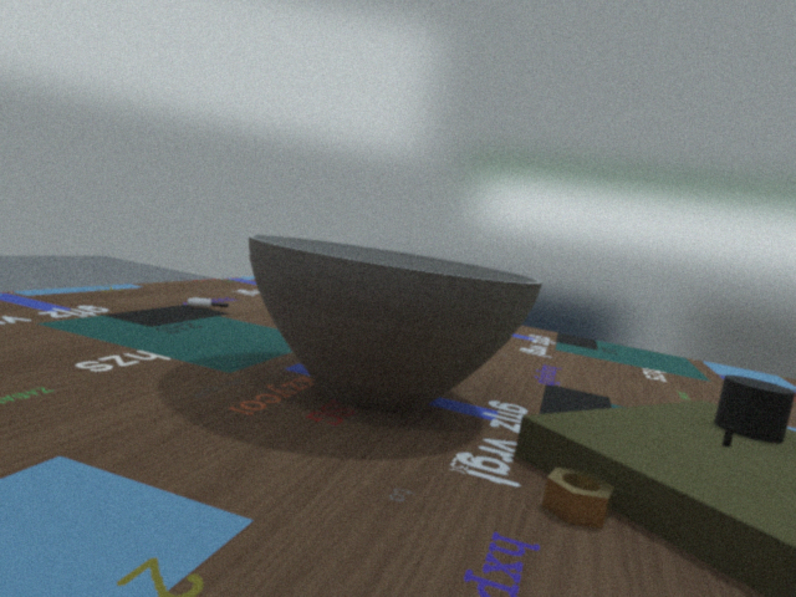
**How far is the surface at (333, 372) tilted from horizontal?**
48 degrees

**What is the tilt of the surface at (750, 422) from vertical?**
0 degrees

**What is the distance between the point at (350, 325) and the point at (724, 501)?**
0.179 meters

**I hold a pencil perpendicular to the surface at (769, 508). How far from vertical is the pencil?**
0 degrees

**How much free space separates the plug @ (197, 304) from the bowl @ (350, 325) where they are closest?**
0.193 meters

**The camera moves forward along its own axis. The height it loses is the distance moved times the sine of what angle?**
7 degrees

